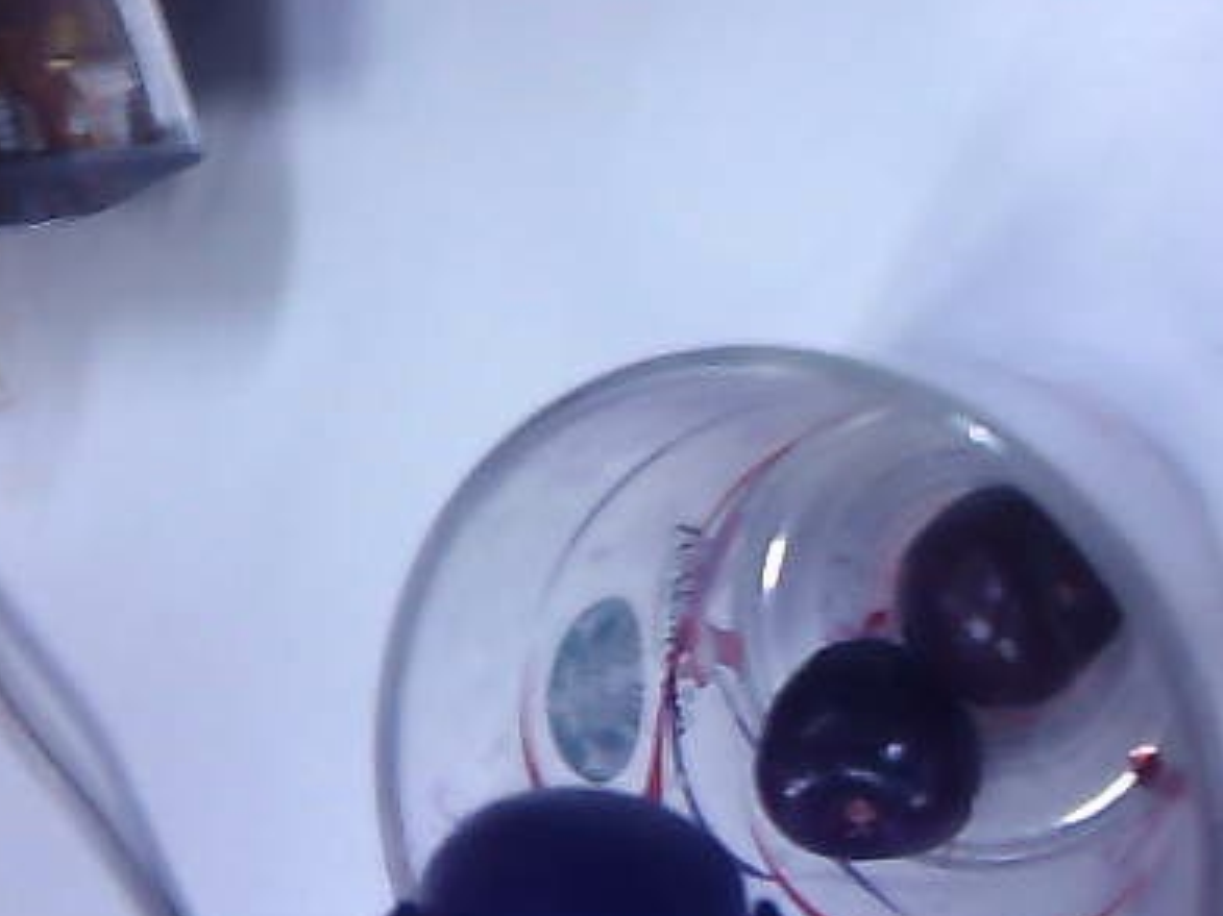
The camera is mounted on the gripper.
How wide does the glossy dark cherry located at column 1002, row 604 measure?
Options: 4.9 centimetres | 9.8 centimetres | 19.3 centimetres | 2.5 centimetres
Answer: 2.5 centimetres
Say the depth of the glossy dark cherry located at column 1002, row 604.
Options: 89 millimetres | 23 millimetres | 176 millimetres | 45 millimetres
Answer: 176 millimetres
